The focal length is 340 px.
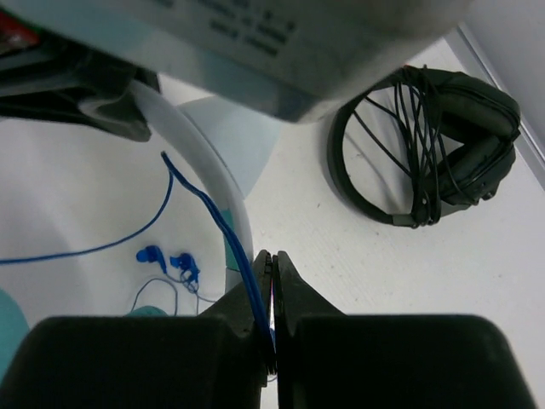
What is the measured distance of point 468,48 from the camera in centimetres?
42.5

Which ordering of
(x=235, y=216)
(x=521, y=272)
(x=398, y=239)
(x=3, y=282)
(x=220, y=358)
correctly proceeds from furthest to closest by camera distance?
(x=521, y=272), (x=398, y=239), (x=3, y=282), (x=235, y=216), (x=220, y=358)

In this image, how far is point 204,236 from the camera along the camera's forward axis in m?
0.326

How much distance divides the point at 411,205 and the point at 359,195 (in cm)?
7.9

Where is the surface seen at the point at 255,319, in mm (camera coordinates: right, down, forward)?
(-5, 26, 76)

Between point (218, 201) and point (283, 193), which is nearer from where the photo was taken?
point (218, 201)

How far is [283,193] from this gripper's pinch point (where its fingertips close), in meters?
0.201

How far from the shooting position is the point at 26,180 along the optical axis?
0.299m

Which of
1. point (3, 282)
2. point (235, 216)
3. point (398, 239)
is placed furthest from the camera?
point (398, 239)

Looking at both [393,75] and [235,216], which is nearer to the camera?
[235,216]

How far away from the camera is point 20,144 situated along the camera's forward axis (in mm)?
301

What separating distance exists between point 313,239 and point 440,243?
0.150 metres

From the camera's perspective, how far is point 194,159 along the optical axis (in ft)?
0.437

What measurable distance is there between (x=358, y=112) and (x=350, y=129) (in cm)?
2.2

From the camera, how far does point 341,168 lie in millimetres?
328

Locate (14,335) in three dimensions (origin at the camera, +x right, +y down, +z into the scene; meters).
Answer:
(-0.228, 0.111, 0.287)

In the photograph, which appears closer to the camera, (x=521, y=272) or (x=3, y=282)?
(x=3, y=282)

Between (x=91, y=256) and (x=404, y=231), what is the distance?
0.317 meters

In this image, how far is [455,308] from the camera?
0.373 meters

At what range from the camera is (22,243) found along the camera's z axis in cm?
29.4

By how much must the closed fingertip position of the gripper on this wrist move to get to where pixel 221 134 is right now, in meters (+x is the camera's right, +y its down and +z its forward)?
(-0.021, -0.053, -0.010)

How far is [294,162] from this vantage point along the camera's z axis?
1.151ft

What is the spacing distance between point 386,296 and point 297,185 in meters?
0.152

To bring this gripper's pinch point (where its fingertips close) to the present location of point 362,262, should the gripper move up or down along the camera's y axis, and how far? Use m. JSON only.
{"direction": "down", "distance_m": 0.036}

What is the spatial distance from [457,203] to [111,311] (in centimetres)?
34.2

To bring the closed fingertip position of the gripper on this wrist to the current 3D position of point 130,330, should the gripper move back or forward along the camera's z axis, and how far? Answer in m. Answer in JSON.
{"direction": "back", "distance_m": 0.116}

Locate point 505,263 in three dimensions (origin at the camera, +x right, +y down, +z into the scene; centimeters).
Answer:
(27.0, 6.7, 39.1)
